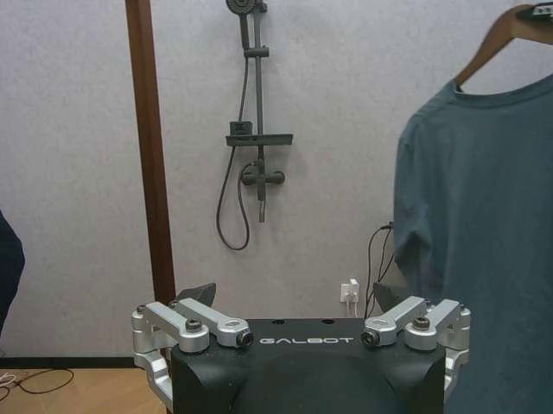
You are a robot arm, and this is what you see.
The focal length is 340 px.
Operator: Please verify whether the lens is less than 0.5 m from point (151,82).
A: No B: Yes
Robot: A
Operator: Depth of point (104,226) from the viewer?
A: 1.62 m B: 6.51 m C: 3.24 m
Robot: A
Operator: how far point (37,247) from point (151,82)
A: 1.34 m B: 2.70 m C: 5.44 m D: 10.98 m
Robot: A
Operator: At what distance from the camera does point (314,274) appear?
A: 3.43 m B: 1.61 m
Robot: B
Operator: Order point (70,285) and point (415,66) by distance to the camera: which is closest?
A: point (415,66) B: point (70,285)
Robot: A
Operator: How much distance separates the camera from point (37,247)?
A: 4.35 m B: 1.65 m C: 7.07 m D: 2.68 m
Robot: B
